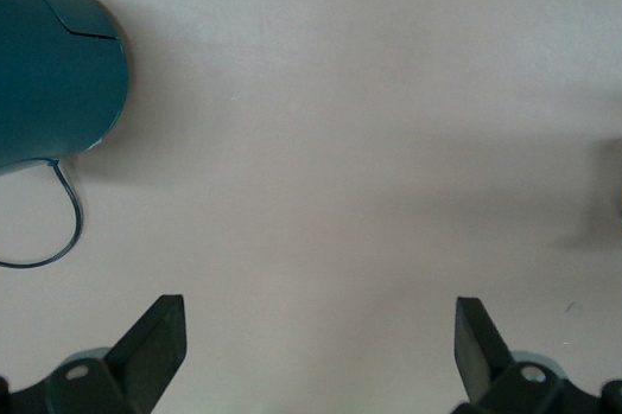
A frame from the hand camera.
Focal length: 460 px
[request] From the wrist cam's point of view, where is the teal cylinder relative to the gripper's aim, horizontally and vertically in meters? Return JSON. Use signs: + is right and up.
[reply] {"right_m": -0.279, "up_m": 0.112}
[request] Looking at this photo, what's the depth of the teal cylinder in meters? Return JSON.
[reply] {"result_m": 0.439}
